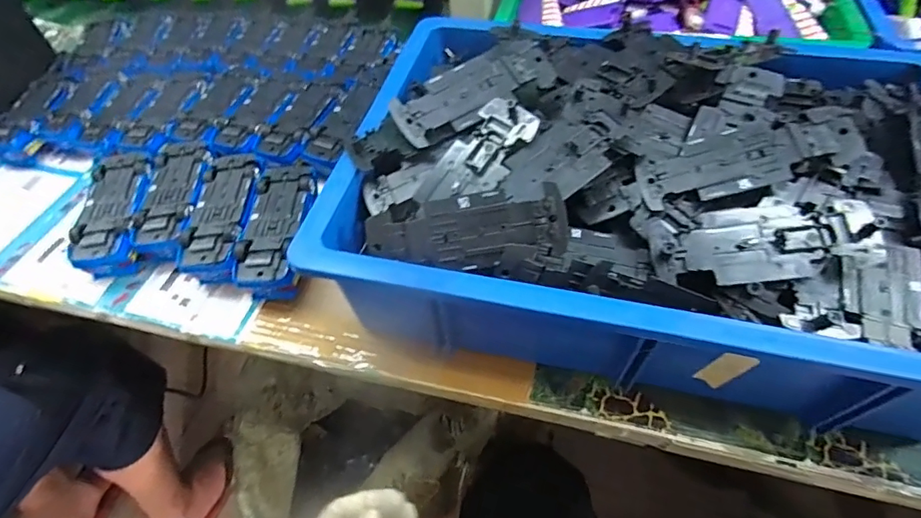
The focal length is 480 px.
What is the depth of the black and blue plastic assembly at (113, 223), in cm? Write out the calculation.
Opposite edges: (112, 155), (100, 277)
Actual size ≈ 11.6 cm
Size in the image = √((112 - 100)² + (277 - 155)²) = 123 px
Depth = focal length · actual size / size in the image = 480 · 11.6 / 123 = 45.3 cm
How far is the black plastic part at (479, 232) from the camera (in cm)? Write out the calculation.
Opposite edges: (365, 249), (568, 222)
Actual size ≈ 13.1 cm
Size in the image = √((568 - 365)² + (249 - 222)²) = 205 px
Depth = focal length · actual size / size in the image = 480 · 13.1 / 205 = 30.7 cm
